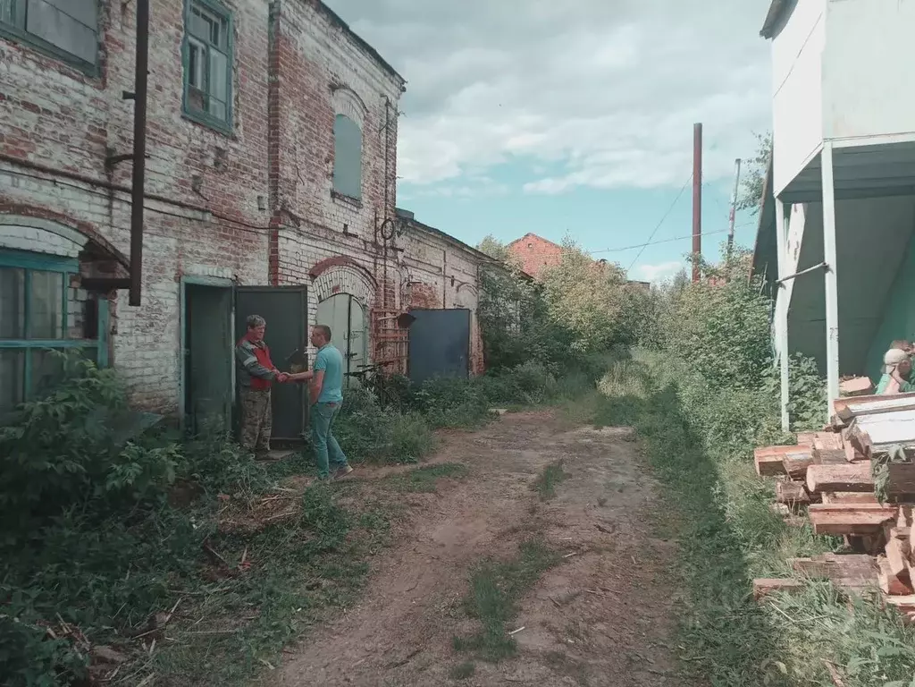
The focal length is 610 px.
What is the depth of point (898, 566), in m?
3.29
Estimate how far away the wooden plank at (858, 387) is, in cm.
619.5
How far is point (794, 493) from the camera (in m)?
4.69
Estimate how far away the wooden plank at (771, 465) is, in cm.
523.4
